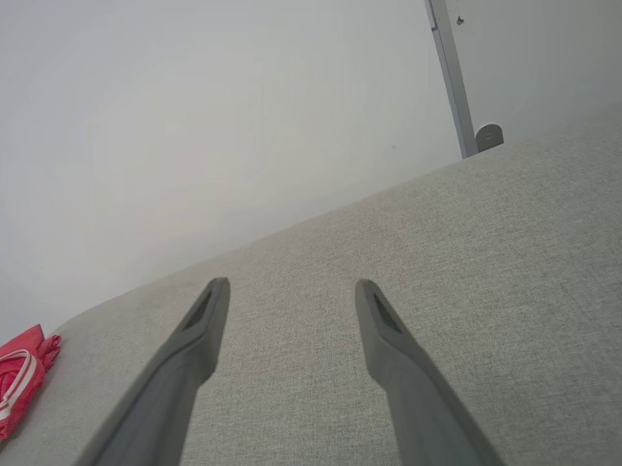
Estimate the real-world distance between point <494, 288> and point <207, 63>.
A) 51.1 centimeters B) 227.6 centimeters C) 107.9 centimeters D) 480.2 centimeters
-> A)
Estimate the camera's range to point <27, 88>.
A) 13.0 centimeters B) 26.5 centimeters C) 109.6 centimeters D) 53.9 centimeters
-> D)
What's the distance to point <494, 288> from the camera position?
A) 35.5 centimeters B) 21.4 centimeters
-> B)
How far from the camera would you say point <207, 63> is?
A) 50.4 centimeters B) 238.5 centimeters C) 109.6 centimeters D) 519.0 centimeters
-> A)
